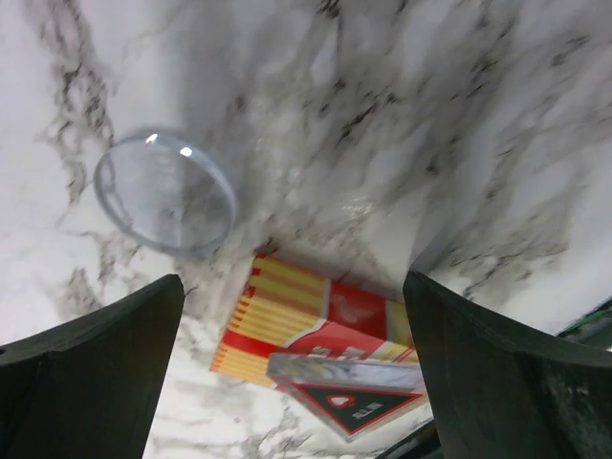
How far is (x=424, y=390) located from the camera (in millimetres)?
146

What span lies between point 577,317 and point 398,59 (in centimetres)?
13.2

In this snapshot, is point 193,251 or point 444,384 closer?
point 444,384

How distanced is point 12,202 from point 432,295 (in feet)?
0.531

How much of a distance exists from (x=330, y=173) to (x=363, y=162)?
0.038ft

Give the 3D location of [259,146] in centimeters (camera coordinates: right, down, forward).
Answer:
(-1.6, -2.7, 12.0)

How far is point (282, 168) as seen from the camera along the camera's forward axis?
12.4 centimetres

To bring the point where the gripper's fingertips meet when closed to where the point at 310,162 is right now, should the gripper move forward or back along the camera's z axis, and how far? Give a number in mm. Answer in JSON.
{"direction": "back", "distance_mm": 28}

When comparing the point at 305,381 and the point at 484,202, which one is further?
the point at 305,381

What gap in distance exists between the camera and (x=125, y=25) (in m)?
0.100

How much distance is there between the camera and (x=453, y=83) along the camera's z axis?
0.100 metres

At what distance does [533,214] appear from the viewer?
0.408 ft

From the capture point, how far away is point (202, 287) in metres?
0.169

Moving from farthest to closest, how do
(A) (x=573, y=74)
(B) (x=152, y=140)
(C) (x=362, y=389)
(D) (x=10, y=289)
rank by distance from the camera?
(D) (x=10, y=289) > (C) (x=362, y=389) > (B) (x=152, y=140) > (A) (x=573, y=74)

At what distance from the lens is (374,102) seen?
0.349 ft

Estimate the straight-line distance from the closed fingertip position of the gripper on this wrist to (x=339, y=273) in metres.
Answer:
0.019

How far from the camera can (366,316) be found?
0.145 metres

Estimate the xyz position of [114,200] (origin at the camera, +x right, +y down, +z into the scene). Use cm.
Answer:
(-7.3, -1.2, 14.1)

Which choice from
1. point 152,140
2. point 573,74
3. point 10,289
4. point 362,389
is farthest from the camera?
point 10,289

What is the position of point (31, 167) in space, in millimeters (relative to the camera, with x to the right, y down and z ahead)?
(-101, -23, 135)

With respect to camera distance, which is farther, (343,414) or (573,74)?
(343,414)

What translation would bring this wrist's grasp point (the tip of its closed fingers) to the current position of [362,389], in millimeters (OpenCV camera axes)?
(28, 44, 1)

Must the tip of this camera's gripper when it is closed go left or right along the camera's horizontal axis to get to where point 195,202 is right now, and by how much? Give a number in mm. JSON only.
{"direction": "left", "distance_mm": 35}

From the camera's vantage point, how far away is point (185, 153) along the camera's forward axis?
124 millimetres

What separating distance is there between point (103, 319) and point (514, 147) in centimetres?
12.5

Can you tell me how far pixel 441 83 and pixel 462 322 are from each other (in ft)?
0.207

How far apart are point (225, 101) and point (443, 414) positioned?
11.1 cm
